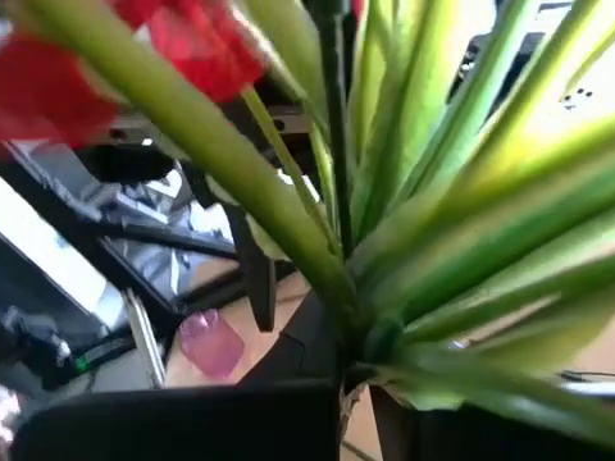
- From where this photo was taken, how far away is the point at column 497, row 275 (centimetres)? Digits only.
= 8.7
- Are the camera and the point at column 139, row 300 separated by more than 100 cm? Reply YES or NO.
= NO
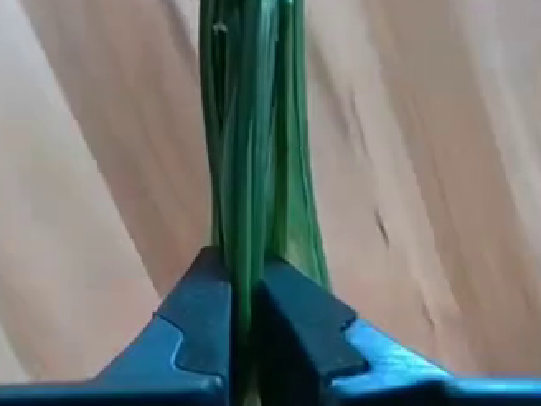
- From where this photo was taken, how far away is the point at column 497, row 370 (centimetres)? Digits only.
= 22.3
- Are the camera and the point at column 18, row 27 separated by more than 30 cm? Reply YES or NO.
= NO
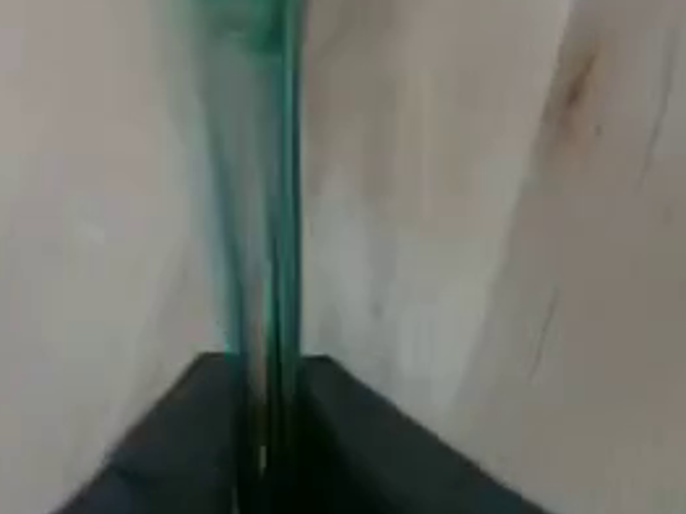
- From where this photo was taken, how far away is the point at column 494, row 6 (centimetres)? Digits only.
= 12.4
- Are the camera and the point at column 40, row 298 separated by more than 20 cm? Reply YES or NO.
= NO
